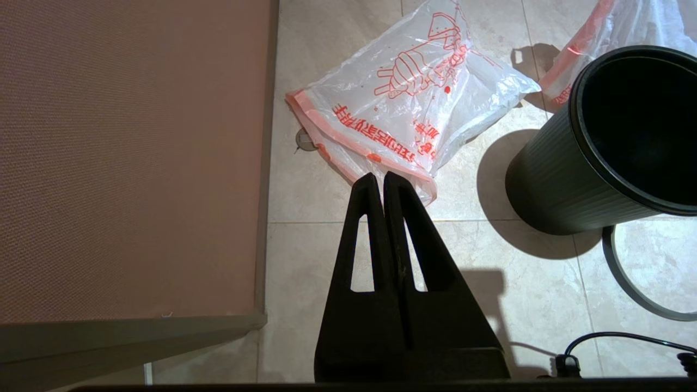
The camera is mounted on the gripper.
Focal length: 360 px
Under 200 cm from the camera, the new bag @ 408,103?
yep
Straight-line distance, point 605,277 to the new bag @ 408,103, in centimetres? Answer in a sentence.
The segment joining point 605,277 and the new bag @ 408,103 has a length of 51.3 cm.
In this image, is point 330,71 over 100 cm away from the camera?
nope
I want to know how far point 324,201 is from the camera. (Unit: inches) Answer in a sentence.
The z-distance from the camera to point 324,201 is 27.5 in.
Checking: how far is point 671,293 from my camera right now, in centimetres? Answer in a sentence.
In this image, the depth of point 671,293 is roughly 67.2 cm.
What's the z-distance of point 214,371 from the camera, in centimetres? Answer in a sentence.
The distance between the lens and point 214,371 is 60.6 cm.
